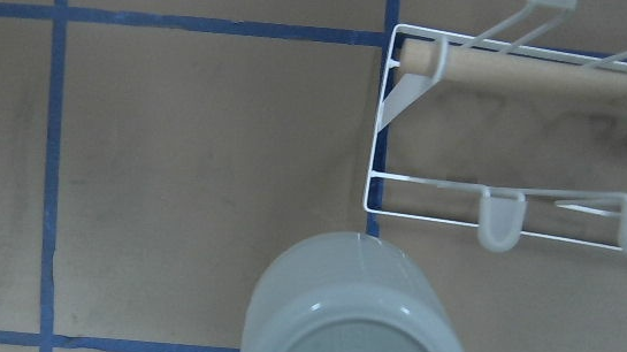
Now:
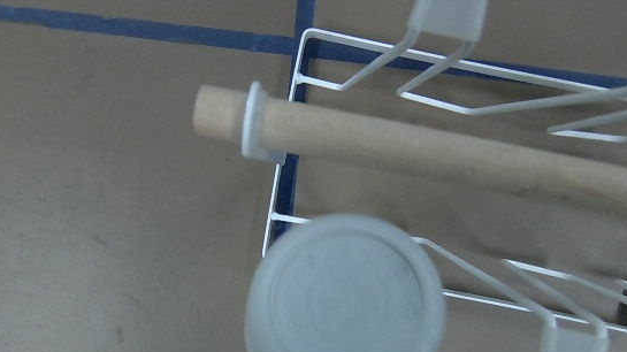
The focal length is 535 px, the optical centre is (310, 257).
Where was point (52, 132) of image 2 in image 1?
[189, 114]
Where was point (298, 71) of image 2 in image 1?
[391, 58]
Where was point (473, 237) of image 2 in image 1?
[530, 187]
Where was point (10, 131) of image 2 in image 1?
[155, 114]
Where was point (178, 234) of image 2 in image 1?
[292, 193]
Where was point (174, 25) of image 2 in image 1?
[288, 26]
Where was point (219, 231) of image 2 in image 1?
[325, 190]
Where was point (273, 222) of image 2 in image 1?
[371, 179]
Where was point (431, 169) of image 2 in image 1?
[555, 87]
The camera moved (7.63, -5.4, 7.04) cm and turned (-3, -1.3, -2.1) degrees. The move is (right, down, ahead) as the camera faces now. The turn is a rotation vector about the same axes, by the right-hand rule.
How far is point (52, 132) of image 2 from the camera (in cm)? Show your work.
Same point in image 1: (189, 114)
Lens distortion: small
With the camera's turn undone = (189, 114) rotated by (3, 1.3, 2.1) degrees = (206, 80)
Shift in x = 206 - 52 = 154 px
Pixels from centre = 206 - 310 = -104 px
Depth = (focal length * move right - pixels from centre * move ahead) / shift = (535 * 7.63 - (-104) * 7.04) / 154 = (4082.05 - (-732.16)) / 154 = 4814.21 / 154 = 31.3 cm
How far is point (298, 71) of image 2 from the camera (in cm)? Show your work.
Same point in image 1: (391, 58)
Lens distortion: small
With the camera's turn undone = (391, 58) rotated by (3, 1.3, 2.1) degrees = (413, 28)
Shift in x = 413 - 298 = 115 px
Pixels from centre = 413 - 310 = 103 px
Depth = (focal length * move right - pixels from centre * move ahead) / shift = (535 * 7.63 - 103 * 7.04) / 115 = (4082.05 - 725.12) / 115 = 3356.93 / 115 = 29.2 cm
